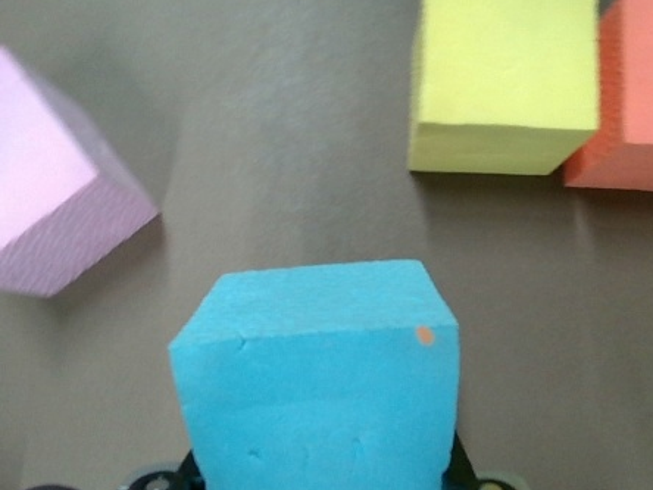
Of point <155, 61> and point <259, 433>, the camera is closer to point <259, 433>.
In camera coordinates, point <43, 50> has a depth of 274 mm.
Point <43, 50> and point <259, 433> sit about 234 mm from each other.
From the viewpoint of this photo, point <59, 453> is 245 mm away.
From the lens, point <188, 144> is about 262 mm away.
The z-distance from the camera to point <11, 43> is 275 mm.
